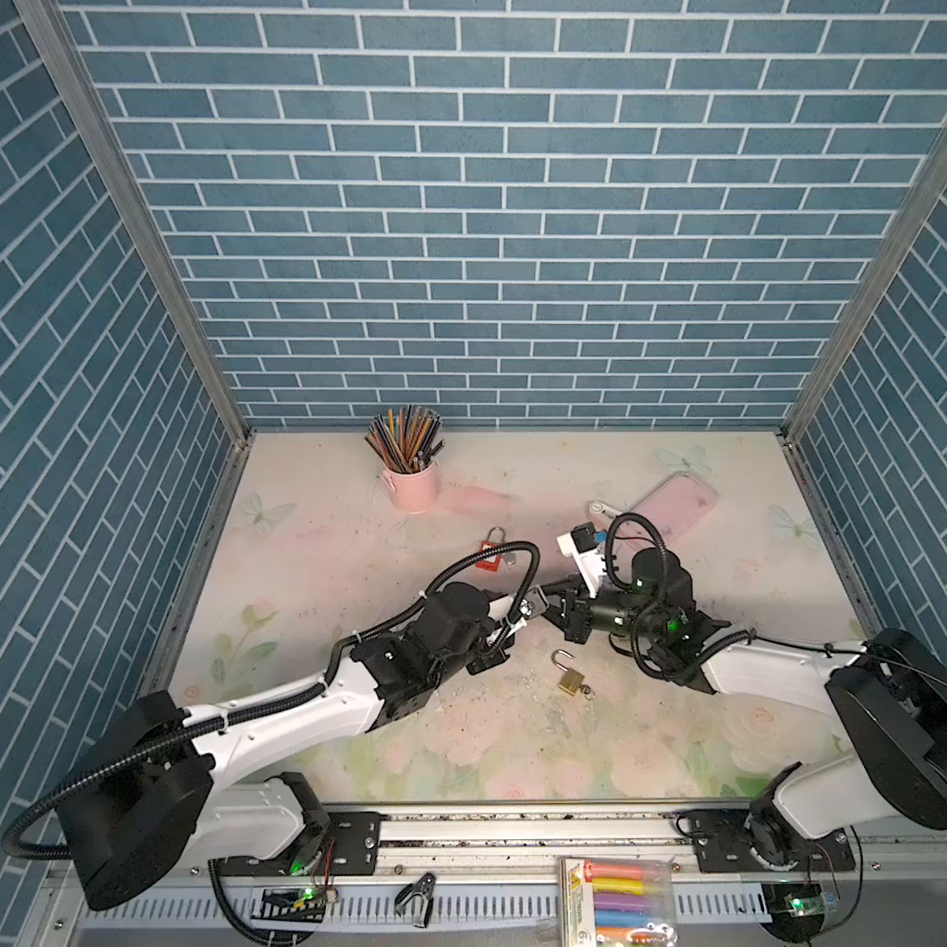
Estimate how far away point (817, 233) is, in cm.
94.9
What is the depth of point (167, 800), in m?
0.41
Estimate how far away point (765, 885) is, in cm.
73.0
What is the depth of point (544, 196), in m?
0.89
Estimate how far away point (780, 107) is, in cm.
80.6
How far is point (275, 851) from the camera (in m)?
0.62
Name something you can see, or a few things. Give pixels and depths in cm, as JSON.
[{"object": "black metal clip", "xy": [424, 887], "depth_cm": 70.8}, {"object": "coloured pencils bundle", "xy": [407, 439], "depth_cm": 105.4}, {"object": "pink pencil cup", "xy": [417, 493], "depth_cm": 106.7}, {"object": "large brass padlock", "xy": [570, 681], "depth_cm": 88.2}]
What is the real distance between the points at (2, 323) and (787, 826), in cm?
105.0
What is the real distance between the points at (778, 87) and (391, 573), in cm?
92.7
